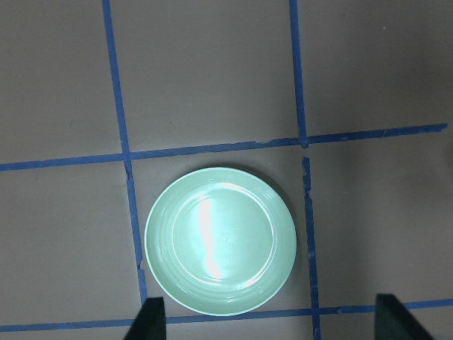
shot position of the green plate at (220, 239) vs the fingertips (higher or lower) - higher
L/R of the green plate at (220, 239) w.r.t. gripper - left
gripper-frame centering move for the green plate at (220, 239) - left: 4 cm, then down: 6 cm
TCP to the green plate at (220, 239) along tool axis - 32 cm
